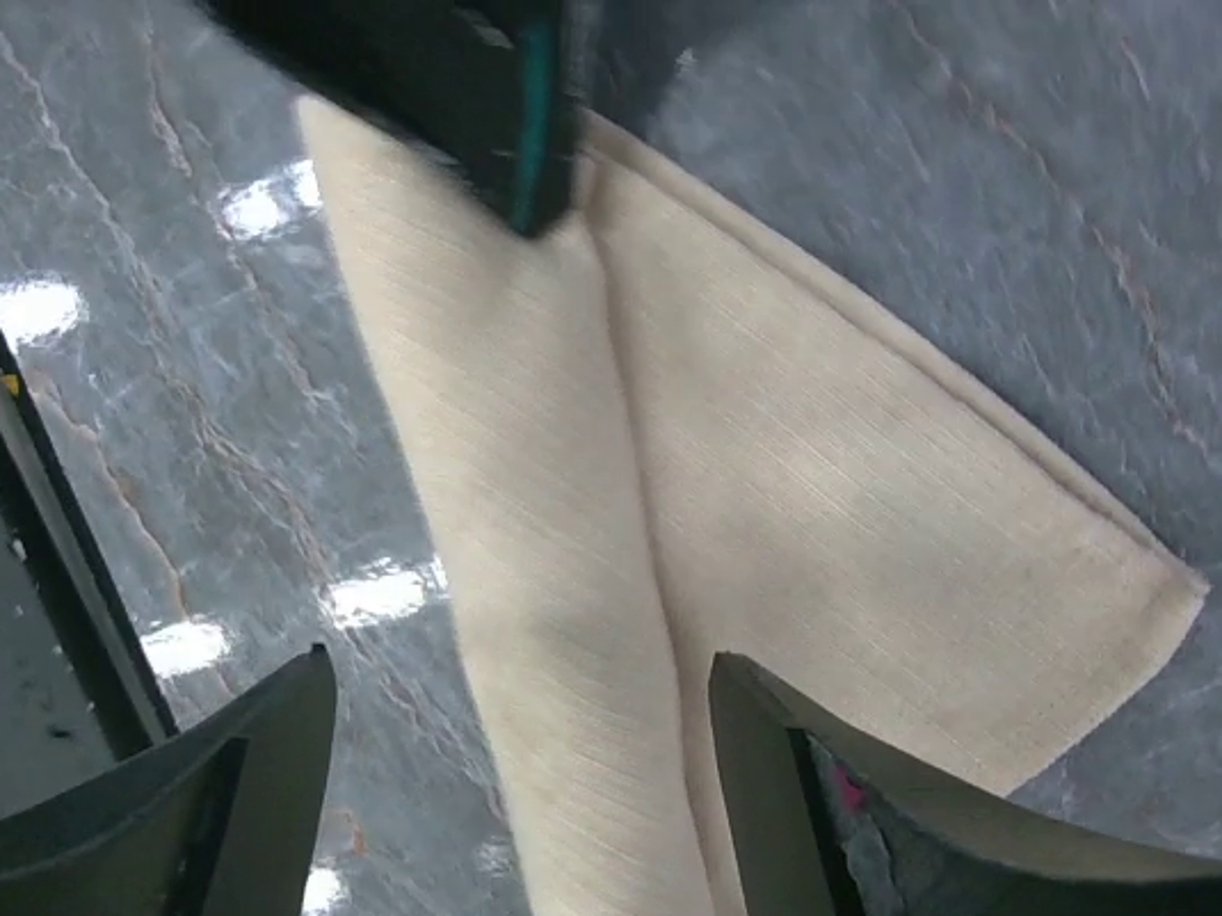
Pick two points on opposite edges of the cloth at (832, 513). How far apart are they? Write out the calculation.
True span ≈ 12.8 cm
Edge pixels: (456, 618), (1057, 451)
Span in pixels = sqrt((1057 - 456)^2 + (618 - 451)^2) = 624 px
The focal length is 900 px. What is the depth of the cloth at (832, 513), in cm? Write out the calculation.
Depth = focal length * true span / span in pixels = 900 * 12.8 / 624 = 18.5 cm
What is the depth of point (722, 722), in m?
0.141
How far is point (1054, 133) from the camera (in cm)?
16.5
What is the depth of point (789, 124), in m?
0.174
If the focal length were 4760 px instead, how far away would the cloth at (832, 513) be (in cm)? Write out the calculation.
Depth = focal length * true span / span in pixels = 4760 * 12.8 / 624 = 97.6 cm
